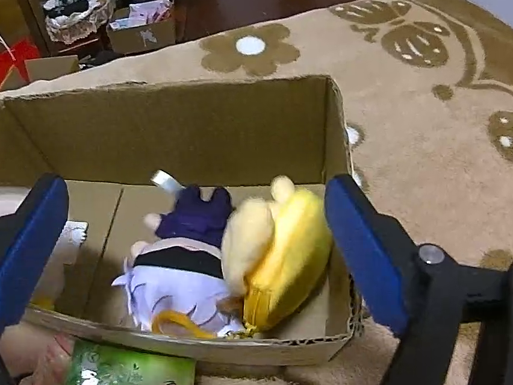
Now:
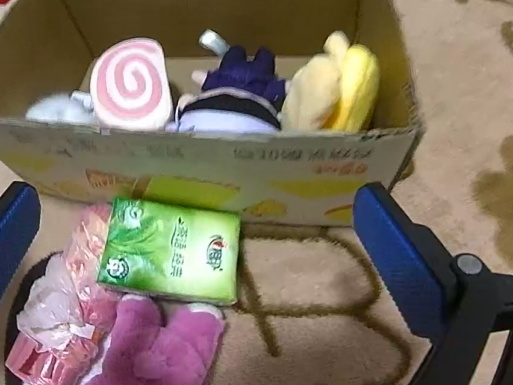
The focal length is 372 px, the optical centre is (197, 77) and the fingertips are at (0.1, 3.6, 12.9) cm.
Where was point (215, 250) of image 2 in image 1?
out of view
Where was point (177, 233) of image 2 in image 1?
[131, 378]
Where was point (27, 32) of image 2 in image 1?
out of view
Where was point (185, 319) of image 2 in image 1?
out of view
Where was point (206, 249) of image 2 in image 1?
out of view
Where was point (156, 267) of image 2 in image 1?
out of view
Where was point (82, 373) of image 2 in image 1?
out of view
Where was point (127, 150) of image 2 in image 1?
[72, 324]
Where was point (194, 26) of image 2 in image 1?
[153, 159]
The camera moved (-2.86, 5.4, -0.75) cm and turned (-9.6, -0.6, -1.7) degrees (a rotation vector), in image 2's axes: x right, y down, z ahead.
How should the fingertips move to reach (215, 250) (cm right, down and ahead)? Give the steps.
In image 1: out of view, so can't triangulate
Depth ≈ 18.3 cm
Right of the camera ≈ 1.0 cm
Down from the camera ≈ 9.2 cm
From the fingertips = (right, down, depth) − fingertips = (1.0, 9.2, 18.3) − (0.1, 3.6, 12.9) = (0.9, 5.6, 5.4) cm
Between the fingers? no
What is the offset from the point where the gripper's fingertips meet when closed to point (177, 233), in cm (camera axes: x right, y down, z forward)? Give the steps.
In image 1: (131, 378)
Lens distortion: too large to triangulate
Depth ≈ 18.9 cm
Right of the camera ≈ -1.1 cm
Down from the camera ≈ 8.4 cm
From the fingertips = (right, down, depth) − fingertips = (-1.1, 8.4, 18.9) − (0.1, 3.6, 12.9) = (-1.2, 4.8, 6.0) cm
Between the fingers? no
